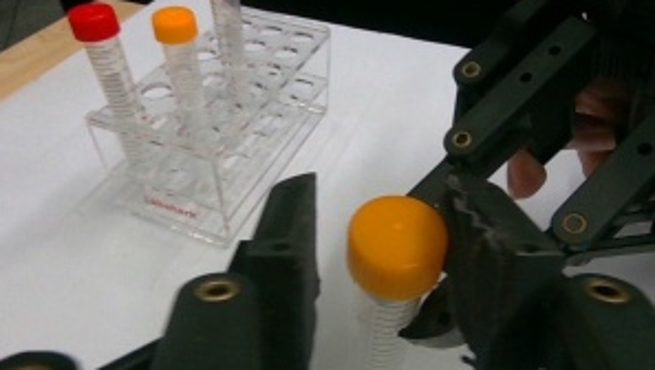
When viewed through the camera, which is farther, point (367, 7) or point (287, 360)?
point (367, 7)

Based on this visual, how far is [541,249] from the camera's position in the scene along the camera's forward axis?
66mm

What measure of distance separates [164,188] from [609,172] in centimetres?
24.1

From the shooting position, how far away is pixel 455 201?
9.9cm

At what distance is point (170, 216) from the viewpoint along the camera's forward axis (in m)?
0.297

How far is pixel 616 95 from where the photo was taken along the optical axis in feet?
0.498

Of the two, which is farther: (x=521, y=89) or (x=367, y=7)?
(x=367, y=7)

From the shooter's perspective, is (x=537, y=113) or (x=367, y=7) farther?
(x=367, y=7)

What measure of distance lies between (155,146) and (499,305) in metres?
0.237

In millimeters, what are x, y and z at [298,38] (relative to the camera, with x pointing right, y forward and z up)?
(-20, 340, 103)

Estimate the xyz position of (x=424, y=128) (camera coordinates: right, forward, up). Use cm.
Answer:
(7.6, 37.7, 4.4)

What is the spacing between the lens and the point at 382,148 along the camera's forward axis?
0.360m

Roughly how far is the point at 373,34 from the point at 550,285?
458 millimetres

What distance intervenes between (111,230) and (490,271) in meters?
0.275

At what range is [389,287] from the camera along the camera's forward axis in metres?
0.096

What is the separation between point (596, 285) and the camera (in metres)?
0.065

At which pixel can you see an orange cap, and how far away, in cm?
(398, 245), 9.7 cm

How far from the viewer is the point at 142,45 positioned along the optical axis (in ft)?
1.525
